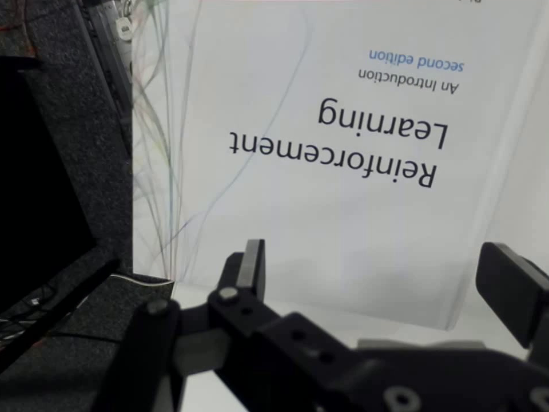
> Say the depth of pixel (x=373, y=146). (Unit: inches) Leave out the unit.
7.3
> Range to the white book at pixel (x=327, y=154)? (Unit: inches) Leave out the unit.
7.5
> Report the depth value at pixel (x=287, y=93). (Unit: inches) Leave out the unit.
7.2
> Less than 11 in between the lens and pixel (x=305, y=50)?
yes
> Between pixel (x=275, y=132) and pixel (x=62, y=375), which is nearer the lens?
pixel (x=275, y=132)
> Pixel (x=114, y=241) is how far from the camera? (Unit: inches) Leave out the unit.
44.5
